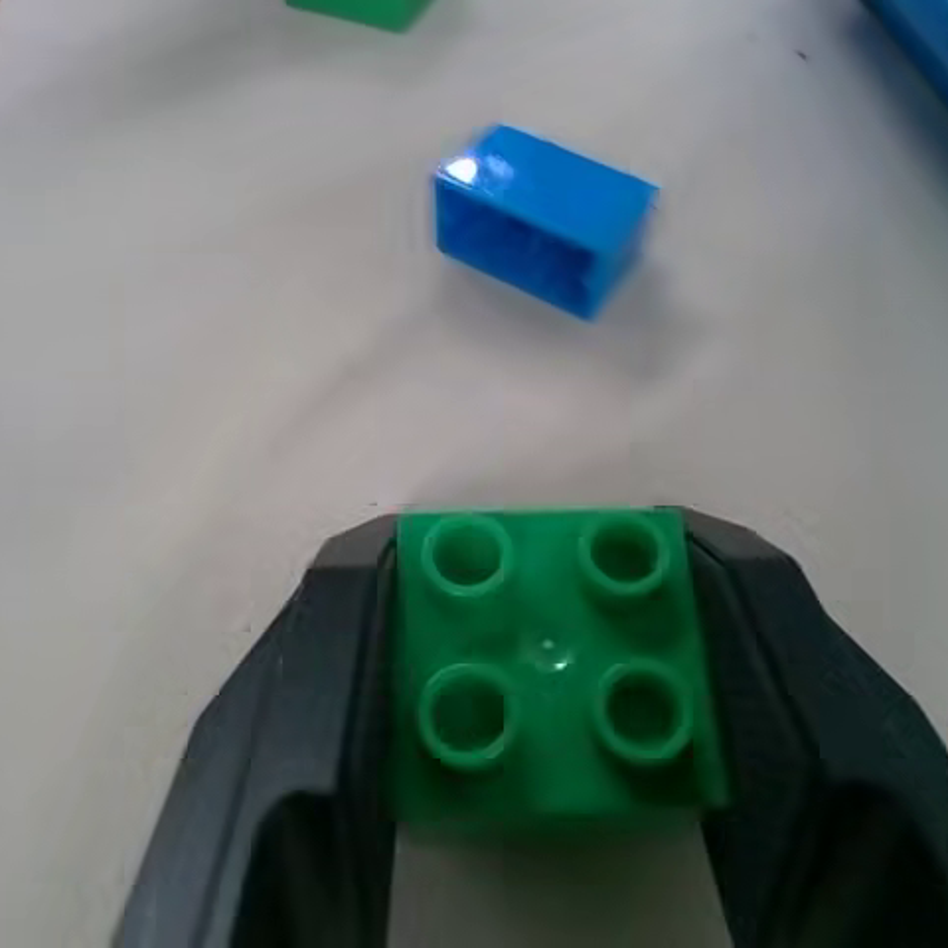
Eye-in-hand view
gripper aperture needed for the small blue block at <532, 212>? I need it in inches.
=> 0.9 in
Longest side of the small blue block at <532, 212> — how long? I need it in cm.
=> 3.6 cm
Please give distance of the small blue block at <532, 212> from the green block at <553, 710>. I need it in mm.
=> 73 mm
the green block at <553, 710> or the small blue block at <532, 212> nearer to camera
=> The green block
